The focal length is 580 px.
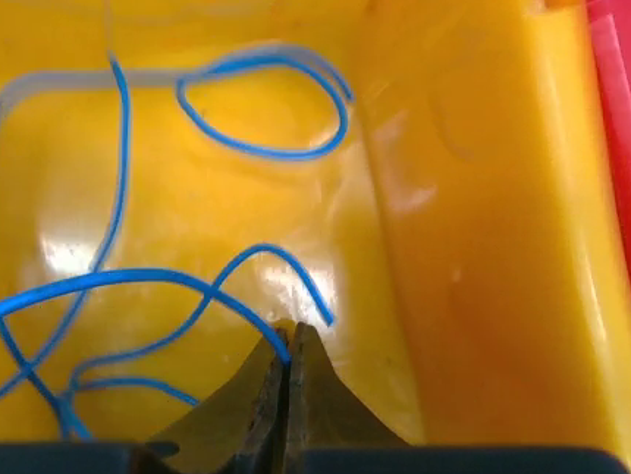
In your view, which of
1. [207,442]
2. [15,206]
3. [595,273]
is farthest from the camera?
[15,206]

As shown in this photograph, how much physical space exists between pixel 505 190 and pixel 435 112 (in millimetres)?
27

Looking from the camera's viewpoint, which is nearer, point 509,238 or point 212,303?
point 509,238

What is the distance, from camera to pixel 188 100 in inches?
6.11

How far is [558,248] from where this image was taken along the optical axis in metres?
0.099

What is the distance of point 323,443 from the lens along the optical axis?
0.250 feet

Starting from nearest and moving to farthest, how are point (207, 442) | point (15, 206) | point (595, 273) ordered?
point (207, 442), point (595, 273), point (15, 206)

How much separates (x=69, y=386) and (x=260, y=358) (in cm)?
6.4

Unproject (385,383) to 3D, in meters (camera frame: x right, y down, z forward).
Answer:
(0.020, 0.042, 0.164)

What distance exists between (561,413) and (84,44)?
134 millimetres

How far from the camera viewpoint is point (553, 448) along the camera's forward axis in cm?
3.3

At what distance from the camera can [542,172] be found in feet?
0.324

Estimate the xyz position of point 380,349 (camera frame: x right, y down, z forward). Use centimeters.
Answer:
(1.9, 3.2, 16.4)

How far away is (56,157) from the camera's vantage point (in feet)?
0.489

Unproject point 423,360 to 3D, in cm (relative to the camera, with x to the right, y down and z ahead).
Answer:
(3.0, 3.4, 15.8)

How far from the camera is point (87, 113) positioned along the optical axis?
5.95 inches

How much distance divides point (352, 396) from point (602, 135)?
0.060 meters

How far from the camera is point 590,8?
9.6 cm

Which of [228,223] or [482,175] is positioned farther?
[228,223]

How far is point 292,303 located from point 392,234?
33 mm

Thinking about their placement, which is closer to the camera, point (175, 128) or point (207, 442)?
point (207, 442)

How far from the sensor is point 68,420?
14.9 centimetres

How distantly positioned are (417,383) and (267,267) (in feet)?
0.178
